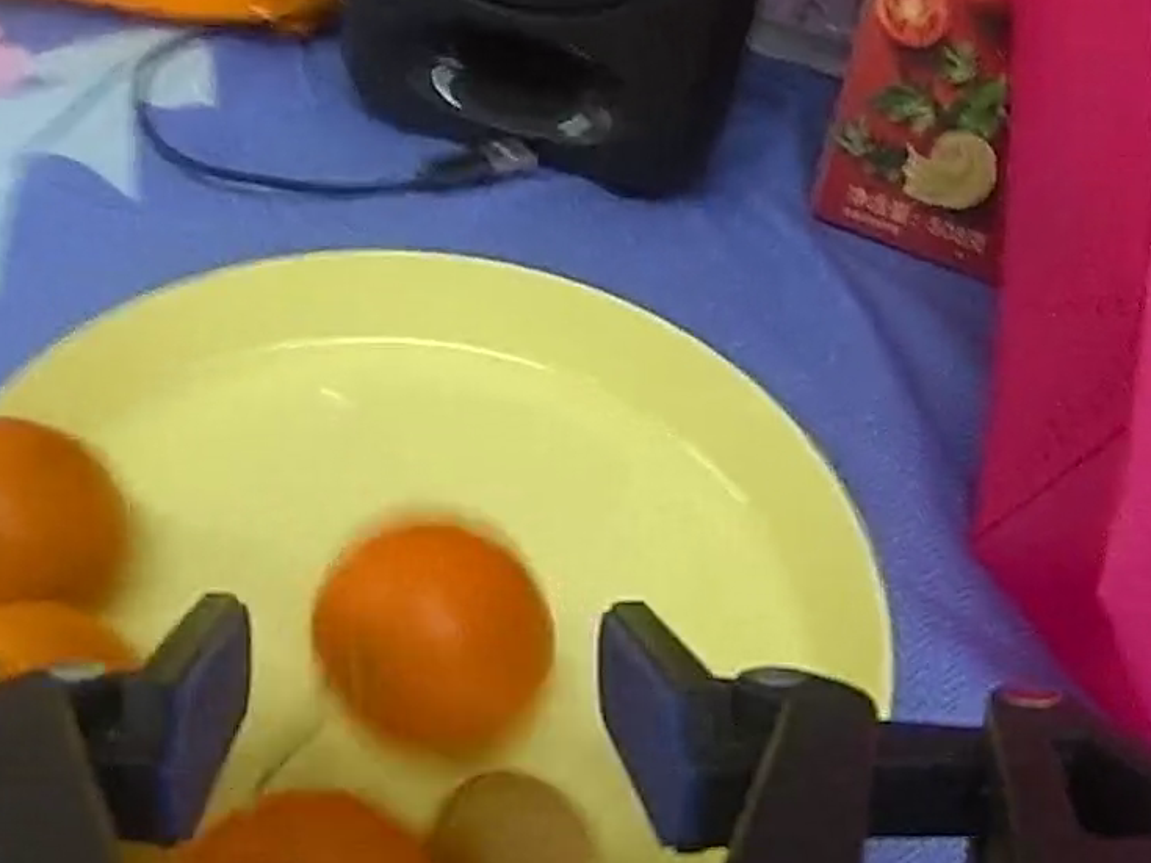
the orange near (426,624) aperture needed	1.6 inches
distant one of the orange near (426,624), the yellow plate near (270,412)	the yellow plate
